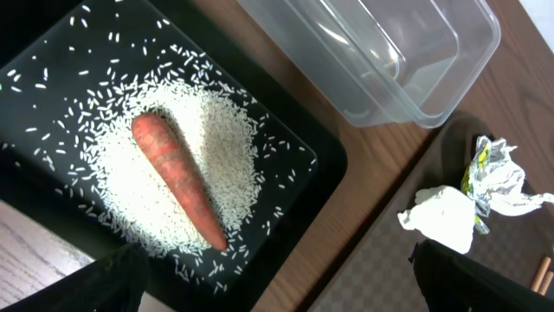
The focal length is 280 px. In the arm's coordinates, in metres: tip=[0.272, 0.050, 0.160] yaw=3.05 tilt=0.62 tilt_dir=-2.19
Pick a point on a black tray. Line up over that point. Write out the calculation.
Black tray: at (28, 181)
Where the gripper would land: (214, 205)
Error right in the picture ≈ -0.137 m
Error up in the picture ≈ 0.021 m
Picture right, in the arm's axes = (cos(yaw), sin(yaw)) = (cos(3.05), sin(3.05)) = (-0.996, 0.091)
Picture up, in the arm's axes = (-sin(yaw), cos(yaw)) = (-0.091, -0.996)
Move = error right × picture right + error up × picture up = -0.137 × (-0.996, 0.091) + 0.021 × (-0.091, -0.996) = (0.135, -0.033) m
Goal = tip + move = (0.272, 0.050) + (0.135, -0.033) = (0.407, 0.017) m
Length of the move = √(0.135² + (-0.033)²) = 0.139 m
Already lined up (within 0.02 m)? 0.139 ≥ 0.02, so no
